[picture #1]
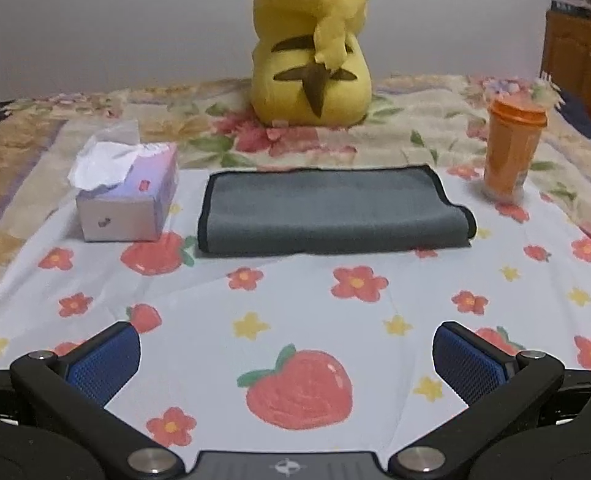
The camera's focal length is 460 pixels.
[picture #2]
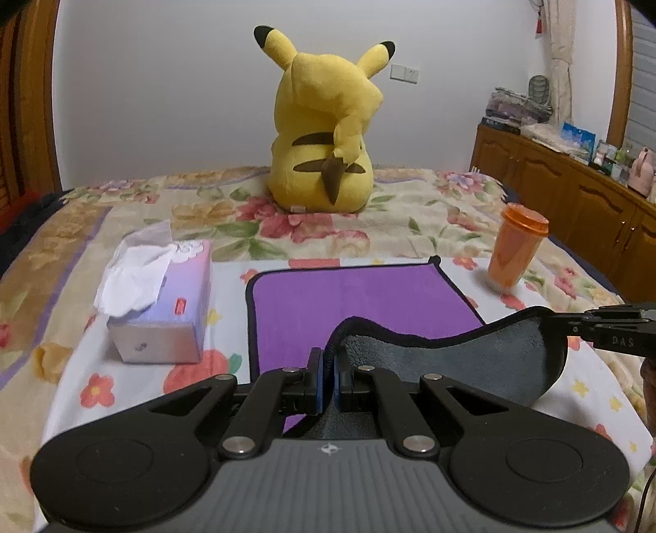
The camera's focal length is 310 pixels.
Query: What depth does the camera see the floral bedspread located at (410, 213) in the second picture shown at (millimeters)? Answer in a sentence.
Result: I'd say 694 millimetres.
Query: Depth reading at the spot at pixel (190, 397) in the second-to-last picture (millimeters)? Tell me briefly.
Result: 310 millimetres.
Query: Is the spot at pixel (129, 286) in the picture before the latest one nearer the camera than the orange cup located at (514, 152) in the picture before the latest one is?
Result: yes
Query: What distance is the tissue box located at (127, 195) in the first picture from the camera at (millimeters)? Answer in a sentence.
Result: That's 450 millimetres.
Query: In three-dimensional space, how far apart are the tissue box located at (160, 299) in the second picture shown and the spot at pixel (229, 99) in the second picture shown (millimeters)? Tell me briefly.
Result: ~1413 millimetres
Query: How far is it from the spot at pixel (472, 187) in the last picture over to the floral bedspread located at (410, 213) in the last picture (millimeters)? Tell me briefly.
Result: Close to 424 millimetres.
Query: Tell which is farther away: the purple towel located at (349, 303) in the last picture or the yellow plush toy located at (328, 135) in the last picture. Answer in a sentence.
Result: It's the yellow plush toy.
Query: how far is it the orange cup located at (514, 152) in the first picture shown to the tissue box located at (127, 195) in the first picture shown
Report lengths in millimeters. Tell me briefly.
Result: Roughly 469 millimetres.
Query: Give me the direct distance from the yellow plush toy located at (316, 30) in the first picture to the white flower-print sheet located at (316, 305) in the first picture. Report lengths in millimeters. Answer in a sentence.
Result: They're about 534 millimetres apart.
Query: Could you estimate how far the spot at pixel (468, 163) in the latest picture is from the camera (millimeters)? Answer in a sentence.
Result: The spot at pixel (468, 163) in the latest picture sits about 1790 millimetres away.
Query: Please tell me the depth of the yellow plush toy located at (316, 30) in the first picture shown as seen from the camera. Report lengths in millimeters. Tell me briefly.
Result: Maybe 729 millimetres.
